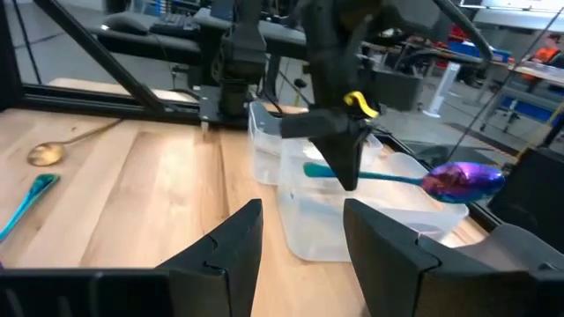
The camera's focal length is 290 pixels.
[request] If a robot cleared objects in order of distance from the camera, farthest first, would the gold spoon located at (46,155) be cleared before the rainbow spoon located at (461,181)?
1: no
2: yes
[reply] 2
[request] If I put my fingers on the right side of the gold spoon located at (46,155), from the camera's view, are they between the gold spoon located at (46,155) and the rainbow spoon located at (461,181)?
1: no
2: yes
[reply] 2
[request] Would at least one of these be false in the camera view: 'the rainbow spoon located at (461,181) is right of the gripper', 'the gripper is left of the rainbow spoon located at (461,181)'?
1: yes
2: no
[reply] 2
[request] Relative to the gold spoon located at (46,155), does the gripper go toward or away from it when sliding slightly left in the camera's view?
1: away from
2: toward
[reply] 2
